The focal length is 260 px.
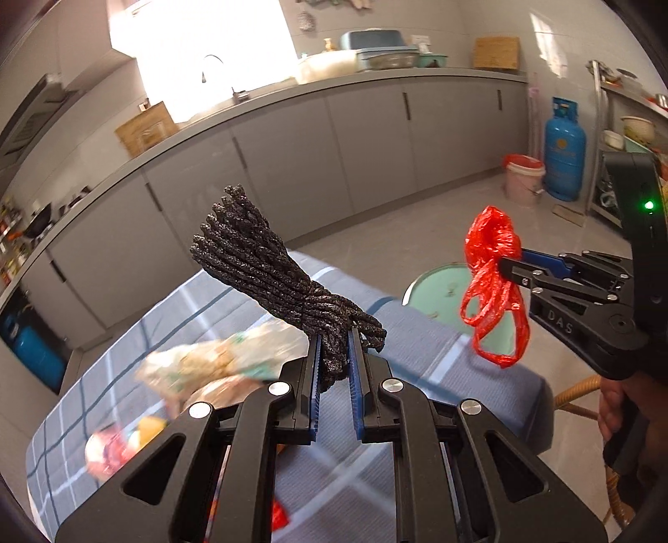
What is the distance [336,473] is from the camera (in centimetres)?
16.4

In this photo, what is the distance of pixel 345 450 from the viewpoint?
178 millimetres

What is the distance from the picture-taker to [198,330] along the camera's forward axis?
33.1 cm

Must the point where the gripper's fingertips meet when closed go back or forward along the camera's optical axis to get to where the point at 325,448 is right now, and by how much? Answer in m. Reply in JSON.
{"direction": "forward", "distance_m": 0.054}

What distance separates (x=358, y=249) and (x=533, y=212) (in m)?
1.05

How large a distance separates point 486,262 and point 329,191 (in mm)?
1078

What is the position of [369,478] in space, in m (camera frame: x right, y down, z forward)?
(0.031, 0.160, 0.155)

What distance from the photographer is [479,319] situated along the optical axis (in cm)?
17.9

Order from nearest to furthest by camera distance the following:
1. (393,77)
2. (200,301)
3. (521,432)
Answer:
(521,432) → (200,301) → (393,77)

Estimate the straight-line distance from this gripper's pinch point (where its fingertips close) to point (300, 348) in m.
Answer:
0.10

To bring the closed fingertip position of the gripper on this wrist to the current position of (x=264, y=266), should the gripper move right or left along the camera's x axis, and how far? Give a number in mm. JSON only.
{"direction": "left", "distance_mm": 32}

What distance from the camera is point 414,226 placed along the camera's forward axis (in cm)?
124.8

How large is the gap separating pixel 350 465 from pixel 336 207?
3.918 feet

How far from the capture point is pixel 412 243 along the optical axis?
3.782ft

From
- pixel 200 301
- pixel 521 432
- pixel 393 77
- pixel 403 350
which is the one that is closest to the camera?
pixel 521 432

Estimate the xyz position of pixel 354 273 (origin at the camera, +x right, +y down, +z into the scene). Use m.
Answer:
(0.100, -0.004, 1.096)

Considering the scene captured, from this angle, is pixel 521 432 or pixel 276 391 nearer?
pixel 276 391

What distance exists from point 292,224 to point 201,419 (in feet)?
3.99

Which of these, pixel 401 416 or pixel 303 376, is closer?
pixel 401 416

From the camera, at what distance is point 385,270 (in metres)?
1.06

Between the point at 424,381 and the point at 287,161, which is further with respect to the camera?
the point at 287,161

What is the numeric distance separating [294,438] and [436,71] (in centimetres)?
151.0

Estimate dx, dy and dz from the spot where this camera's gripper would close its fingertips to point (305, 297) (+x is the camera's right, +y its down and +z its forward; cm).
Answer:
(-1.3, -2.3, 0.2)

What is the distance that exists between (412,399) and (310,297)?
0.258ft

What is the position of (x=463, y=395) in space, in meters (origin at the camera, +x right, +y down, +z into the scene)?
(0.115, 0.105, 0.185)

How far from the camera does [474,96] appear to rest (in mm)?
1080

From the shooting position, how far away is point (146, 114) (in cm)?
95.0
